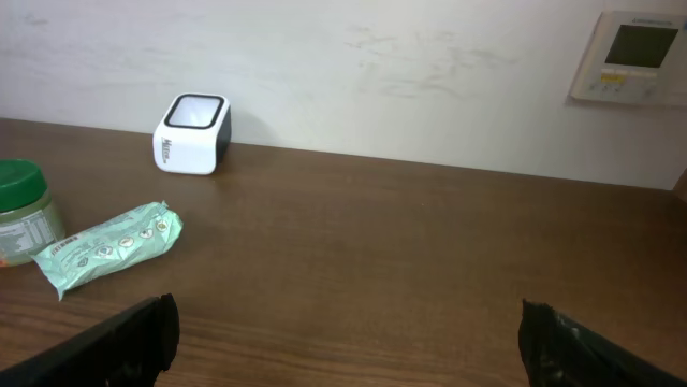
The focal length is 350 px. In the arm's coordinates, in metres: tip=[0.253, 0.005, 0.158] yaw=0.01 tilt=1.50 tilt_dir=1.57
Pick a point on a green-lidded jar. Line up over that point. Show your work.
Green-lidded jar: pixel (32, 229)
Where the gripper would land: below the image
Error right in the image ≈ -0.279 m
Error up in the image ≈ 0.198 m
Image right, in the arm's axes = (cos(yaw), sin(yaw)) = (cos(0.01), sin(0.01)) = (1.000, 0.010)
Image up, in the arm's axes = (-sin(yaw), cos(yaw)) = (-0.010, 1.000)
Move = error right · image right + error up · image up = -0.279 · (1.000, 0.010) + 0.198 · (-0.010, 1.000) = (-0.281, 0.195) m
New position = tip + move = (0.253, 0.005) + (-0.281, 0.195) = (-0.028, 0.200) m
Length of the move = √((-0.281)² + 0.195²) = 0.342 m
Lined up before the move (within 0.02 m)? 0.342 ≥ 0.02, so no
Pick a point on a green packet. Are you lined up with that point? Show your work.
Green packet: pixel (136, 235)
Where the gripper would land: below the image
Error right in the image ≈ -0.188 m
Error up in the image ≈ 0.205 m
Image right, in the arm's axes = (cos(yaw), sin(yaw)) = (cos(0.01), sin(0.01)) = (1.000, 0.010)
Image up, in the arm's axes = (-sin(yaw), cos(yaw)) = (-0.010, 1.000)
Move = error right · image right + error up · image up = -0.188 · (1.000, 0.010) + 0.205 · (-0.010, 1.000) = (-0.190, 0.203) m
New position = tip + move = (0.253, 0.005) + (-0.190, 0.203) = (0.063, 0.208) m
Length of the move = √((-0.190)² + 0.203²) = 0.278 m
Lined up (within 0.02 m)? 0.278 ≥ 0.02, so no
